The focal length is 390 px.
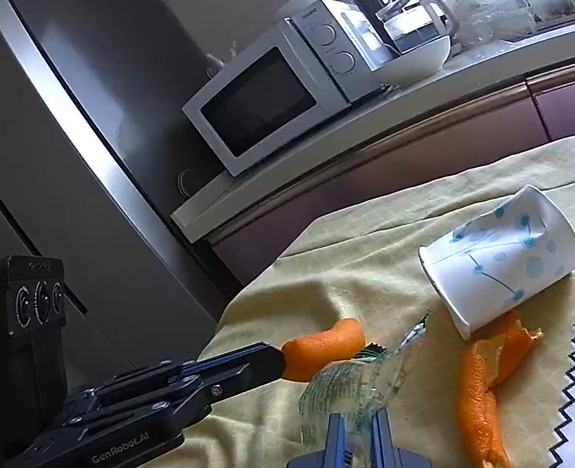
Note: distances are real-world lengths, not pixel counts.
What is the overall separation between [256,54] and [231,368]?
0.793 metres

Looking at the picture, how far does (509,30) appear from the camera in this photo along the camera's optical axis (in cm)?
76.4

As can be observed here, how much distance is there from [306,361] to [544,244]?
132 mm

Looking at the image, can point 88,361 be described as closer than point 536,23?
No

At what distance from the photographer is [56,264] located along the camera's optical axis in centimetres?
19.7

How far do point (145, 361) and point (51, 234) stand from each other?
49.2 centimetres

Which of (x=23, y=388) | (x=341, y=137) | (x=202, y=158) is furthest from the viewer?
(x=202, y=158)

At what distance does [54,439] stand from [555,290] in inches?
9.99

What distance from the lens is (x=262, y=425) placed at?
0.755 feet

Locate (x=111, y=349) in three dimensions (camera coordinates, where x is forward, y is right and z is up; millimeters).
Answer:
(1170, -601, -345)

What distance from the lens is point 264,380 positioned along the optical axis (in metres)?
0.186

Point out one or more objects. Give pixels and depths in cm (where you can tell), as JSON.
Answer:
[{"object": "crinkled clear-and-green snack wrapper", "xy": [351, 390]}, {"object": "microwave", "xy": [280, 94], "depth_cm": 85.4}, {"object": "steel fridge", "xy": [85, 112], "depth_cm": 81.4}, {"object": "tipped-over paper cup", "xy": [503, 264], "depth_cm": 15.8}]

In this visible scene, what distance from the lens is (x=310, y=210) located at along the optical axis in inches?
29.06

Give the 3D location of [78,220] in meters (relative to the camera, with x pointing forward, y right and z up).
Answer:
(0.883, -0.526, 0.063)

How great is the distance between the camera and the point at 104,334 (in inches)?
44.84

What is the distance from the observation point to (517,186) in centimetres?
27.9

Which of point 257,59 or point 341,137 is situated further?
point 257,59

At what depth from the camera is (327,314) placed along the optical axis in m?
0.290
